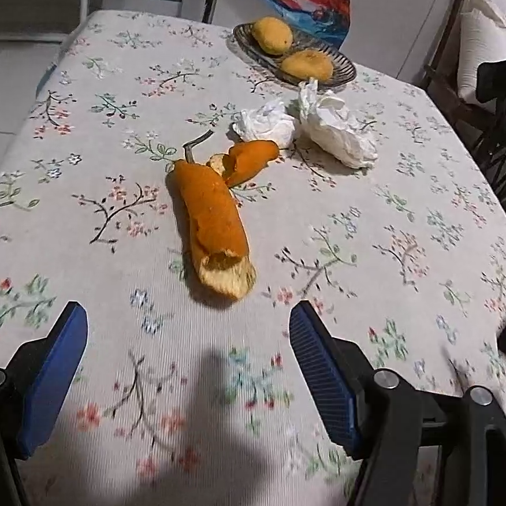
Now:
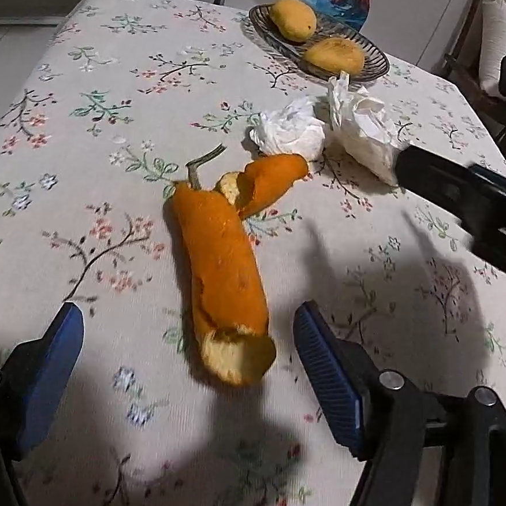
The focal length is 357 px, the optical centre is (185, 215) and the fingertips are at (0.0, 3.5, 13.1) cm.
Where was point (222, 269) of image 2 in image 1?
[212, 212]
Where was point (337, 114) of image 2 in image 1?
[304, 110]
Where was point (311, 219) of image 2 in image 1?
[283, 190]
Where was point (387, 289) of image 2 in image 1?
[349, 244]
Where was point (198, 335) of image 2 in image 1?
[196, 264]
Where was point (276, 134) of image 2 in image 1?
[254, 126]
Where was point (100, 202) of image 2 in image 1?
[116, 174]
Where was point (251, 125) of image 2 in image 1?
[234, 120]
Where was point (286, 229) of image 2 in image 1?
[262, 196]
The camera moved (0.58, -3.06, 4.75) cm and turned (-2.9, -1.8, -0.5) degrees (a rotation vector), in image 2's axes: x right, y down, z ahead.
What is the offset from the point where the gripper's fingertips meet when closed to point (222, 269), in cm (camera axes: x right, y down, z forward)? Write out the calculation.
Match in image 1: (212, 212)
Lens distortion: small
Corrected for the turn = (212, 212) rotated by (2.9, 1.8, 0.5) degrees = (223, 194)
Disparity in y = 194 - 269 = -75 px
Pixels from centre = 194 - 215 = -21 px
Depth = (focal length · move down - pixels from centre · move ahead) / disparity = (357 · (-3.06) - (-21) · 4.75) / (-75) = (-1092.42 - (-99.75)) / (-75) = -992.67 / (-75) = 13.2 cm
Right of the camera = (x - centre x) · depth / focal length = (222 - 185) · 13.2 / 357 = 1.4 cm
Down from the camera = (y - centre y) · depth / focal length = (269 - 215) · 13.2 / 357 = 2.0 cm
Offset = (right, down, depth) - fingertips = (1.4, 2.0, 13.2) - (0.0, 3.5, 13.1) = (1.4, -1.5, 0.1) cm
Would the fingertips close on that exact spot? maybe
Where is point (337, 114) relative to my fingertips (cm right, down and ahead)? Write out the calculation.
Match in image 1: (304, 110)
Lens distortion: large, but it has little effect on this depth
Corrected for the turn = (304, 110) rotated by (2.9, 1.8, 0.5) degrees = (320, 90)
Disparity in y = 90 - 114 = -24 px
Pixels from centre = 90 - 215 = -125 px
Depth = (focal length · move down - pixels from centre · move ahead) / disparity = (357 · (-3.06) - (-125) · 4.75) / (-24) = (-1092.42 - (-593.75)) / (-24) = -498.67 / (-24) = 20.8 cm
Right of the camera ≈ 9.7 cm
Down from the camera ≈ -6.5 cm
Offset = (right, down, depth) - fingertips = (9.7, -6.5, 20.8) - (0.0, 3.5, 13.1) = (9.7, -10.0, 7.7) cm
Would the fingertips close on that exact spot? no
